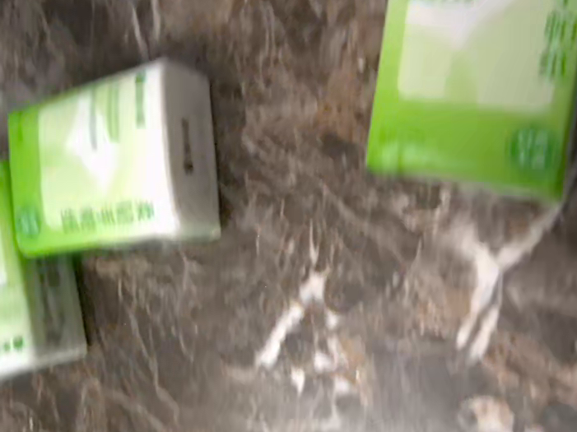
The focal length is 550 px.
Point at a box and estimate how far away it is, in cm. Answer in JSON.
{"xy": [111, 149], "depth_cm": 18.0}
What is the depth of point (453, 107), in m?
0.140
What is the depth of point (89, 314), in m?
0.221
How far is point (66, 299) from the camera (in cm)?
21.6
